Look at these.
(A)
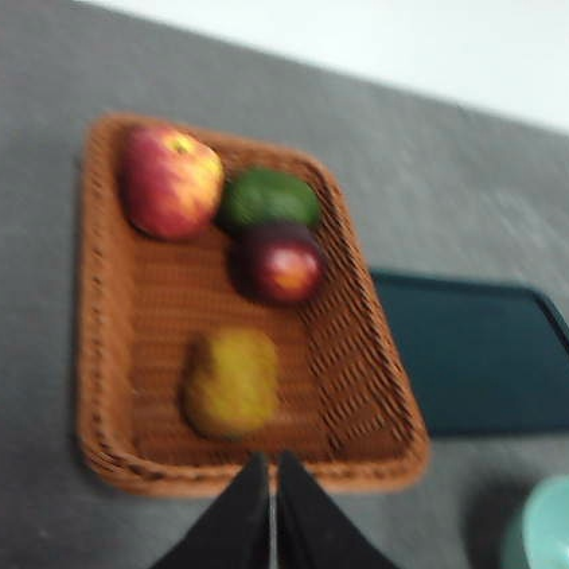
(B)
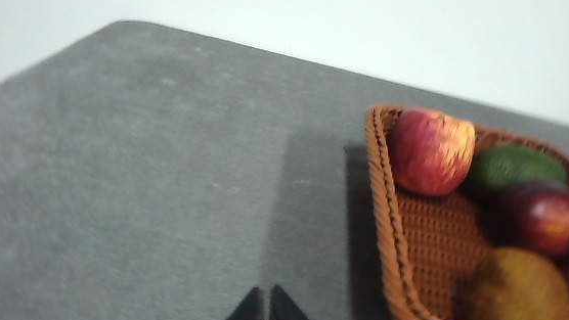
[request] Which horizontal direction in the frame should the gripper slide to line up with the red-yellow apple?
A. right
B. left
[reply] A. right
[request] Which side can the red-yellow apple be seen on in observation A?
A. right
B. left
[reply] B. left
